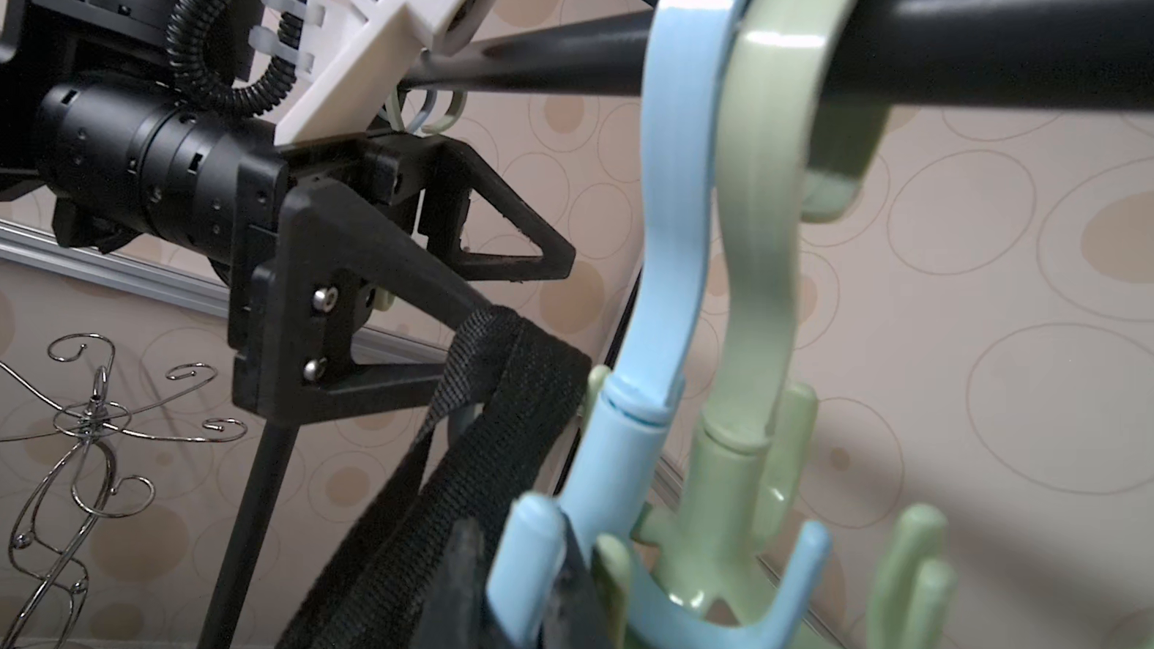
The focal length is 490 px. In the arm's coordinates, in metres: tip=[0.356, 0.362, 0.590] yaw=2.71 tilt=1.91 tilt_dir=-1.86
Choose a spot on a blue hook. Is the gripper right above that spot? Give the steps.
Blue hook: pixel (677, 206)
Spot straight below the gripper: (514, 543)
Offset right in the picture ≈ -0.001 m
Offset up in the picture ≈ -0.017 m (as if seen from straight overhead; perspective puts the point's pixel above the landing spot)
Picture right, in the arm's axes = (cos(yaw), sin(yaw)) = (cos(2.71), sin(2.71)) = (-0.908, 0.418)
Picture up, in the arm's axes = (-sin(yaw), cos(yaw)) = (-0.418, -0.908)
Move = offset right · picture right + offset up · picture up = -0.001 · (-0.908, 0.418) + (-0.017) · (-0.418, -0.908) = (0.008, 0.015) m
Target = tip + move = (0.356, 0.362) + (0.008, 0.015) = (0.364, 0.377) m
Length of the move = √(0.008² + 0.015²) = 0.017 m
Lined up (within 0.02 m)? 0.017 < 0.02, so yes
